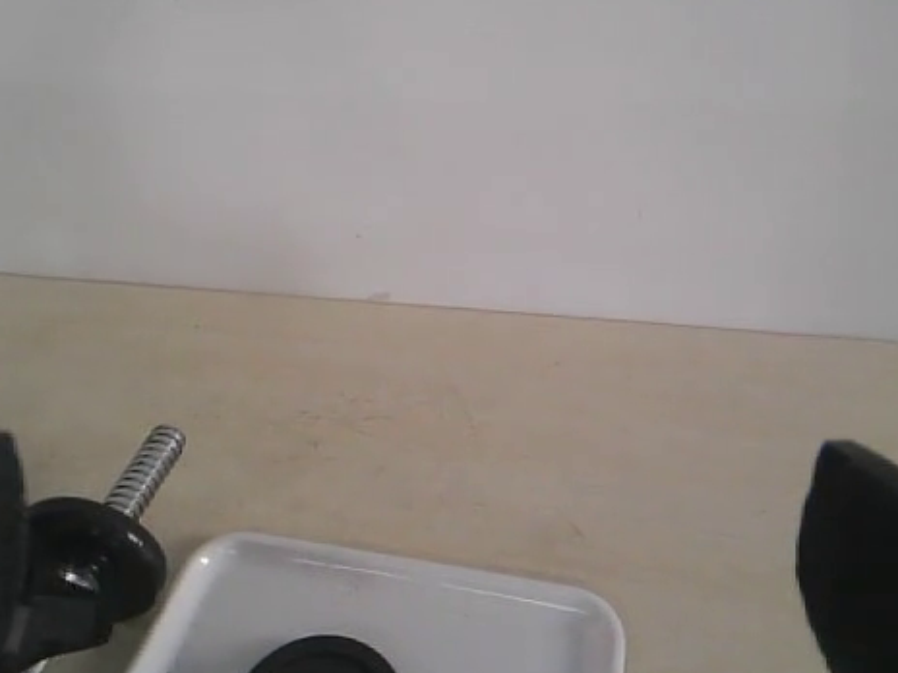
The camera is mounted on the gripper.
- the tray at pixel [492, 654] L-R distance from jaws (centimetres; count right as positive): 3.8
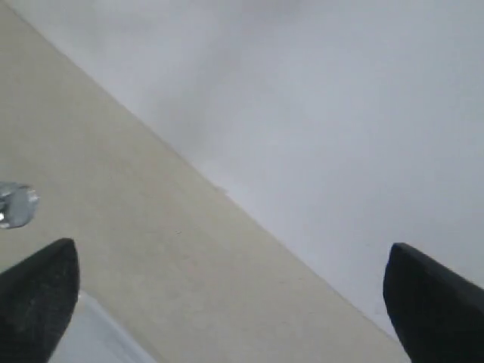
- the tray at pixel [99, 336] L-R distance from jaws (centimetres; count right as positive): -13.5
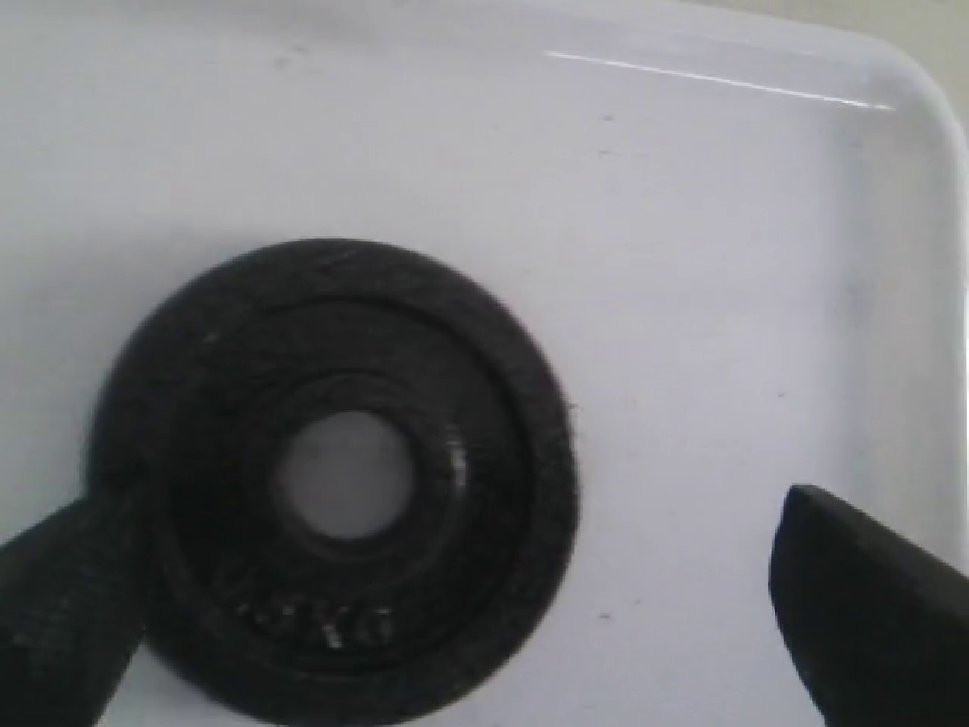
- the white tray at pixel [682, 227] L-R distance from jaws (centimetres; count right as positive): 4.6
